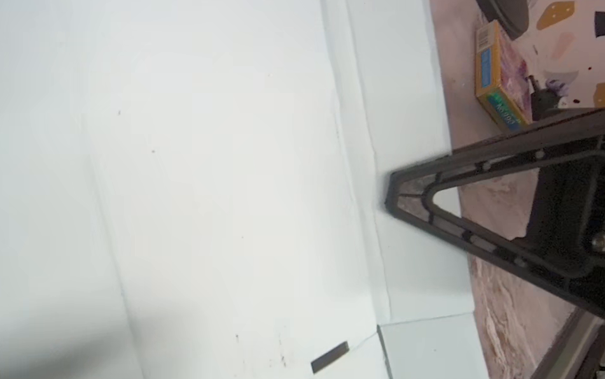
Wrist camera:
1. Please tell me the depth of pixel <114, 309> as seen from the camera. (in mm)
115 mm.
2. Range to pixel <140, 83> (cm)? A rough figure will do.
13 cm.
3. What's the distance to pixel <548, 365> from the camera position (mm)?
375 mm.
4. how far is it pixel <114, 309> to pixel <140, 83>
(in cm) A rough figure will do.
7 cm.
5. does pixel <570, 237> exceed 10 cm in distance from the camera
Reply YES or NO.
YES.
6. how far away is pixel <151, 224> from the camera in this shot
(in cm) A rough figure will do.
13 cm.
